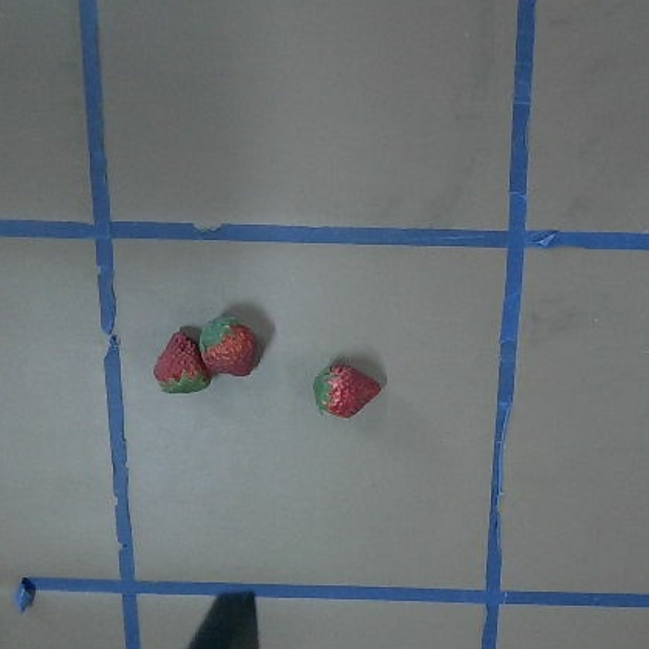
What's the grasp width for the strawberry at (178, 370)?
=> 28 mm
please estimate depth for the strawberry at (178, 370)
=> 412 mm
